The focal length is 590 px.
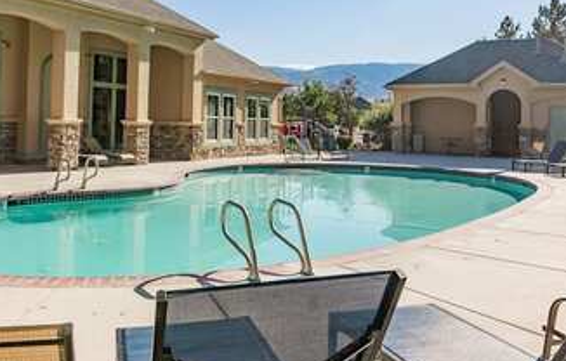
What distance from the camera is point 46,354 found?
1494 millimetres

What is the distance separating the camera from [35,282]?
543 centimetres

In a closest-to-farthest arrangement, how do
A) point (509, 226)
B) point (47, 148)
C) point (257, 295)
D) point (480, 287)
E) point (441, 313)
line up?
1. point (257, 295)
2. point (441, 313)
3. point (480, 287)
4. point (509, 226)
5. point (47, 148)

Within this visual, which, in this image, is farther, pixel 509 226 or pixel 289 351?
pixel 509 226

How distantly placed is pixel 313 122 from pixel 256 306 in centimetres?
3063

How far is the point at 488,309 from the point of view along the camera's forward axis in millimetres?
4903

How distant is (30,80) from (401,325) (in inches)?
628

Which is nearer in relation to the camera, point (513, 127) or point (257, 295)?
point (257, 295)

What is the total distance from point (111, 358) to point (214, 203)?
9252 millimetres

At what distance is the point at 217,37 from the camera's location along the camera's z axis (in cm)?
2063

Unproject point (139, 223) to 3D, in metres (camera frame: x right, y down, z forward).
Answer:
(-2.54, 0.73, 10.53)

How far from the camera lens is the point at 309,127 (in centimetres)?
3174

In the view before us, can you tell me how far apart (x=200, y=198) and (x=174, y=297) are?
469 inches

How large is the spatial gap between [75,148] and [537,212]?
36.9ft

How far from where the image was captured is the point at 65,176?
14093mm

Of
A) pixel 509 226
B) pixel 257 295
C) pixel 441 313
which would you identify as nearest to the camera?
pixel 257 295

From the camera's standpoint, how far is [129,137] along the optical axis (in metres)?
18.1

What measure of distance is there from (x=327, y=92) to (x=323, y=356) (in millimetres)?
35097

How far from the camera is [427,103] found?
89.9 feet

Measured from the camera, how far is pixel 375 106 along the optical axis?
37128mm

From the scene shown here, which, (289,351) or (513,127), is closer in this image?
(289,351)

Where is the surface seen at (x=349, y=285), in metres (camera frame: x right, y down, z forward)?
(0.20, 0.31, 1.85)

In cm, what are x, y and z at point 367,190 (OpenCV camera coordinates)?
(221, 22, 1596)
